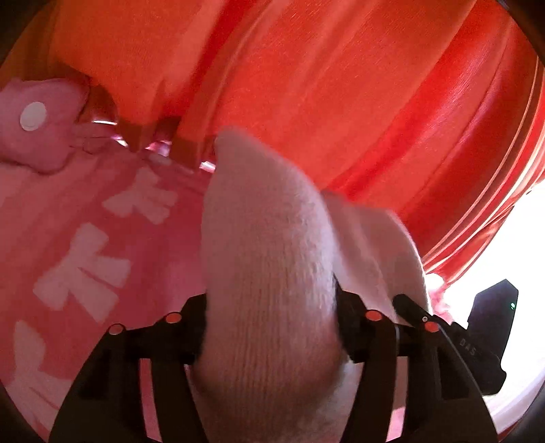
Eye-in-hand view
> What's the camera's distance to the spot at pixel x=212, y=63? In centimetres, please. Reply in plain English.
The spot at pixel x=212, y=63 is at a depth of 22.7 centimetres.
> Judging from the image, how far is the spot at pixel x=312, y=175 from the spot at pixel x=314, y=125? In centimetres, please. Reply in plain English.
Going straight from the spot at pixel x=312, y=175 to the spot at pixel x=314, y=125 covers 9.5 centimetres.
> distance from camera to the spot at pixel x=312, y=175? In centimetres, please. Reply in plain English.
Relative to the camera, the spot at pixel x=312, y=175 sits at a depth of 37.2 centimetres.
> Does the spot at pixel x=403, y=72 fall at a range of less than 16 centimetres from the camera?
Nope
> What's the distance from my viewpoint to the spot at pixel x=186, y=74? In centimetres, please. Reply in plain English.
The spot at pixel x=186, y=74 appears at a camera distance of 22.8 centimetres.
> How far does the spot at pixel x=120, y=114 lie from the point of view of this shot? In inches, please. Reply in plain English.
The distance from the camera to the spot at pixel x=120, y=114 is 9.0 inches.
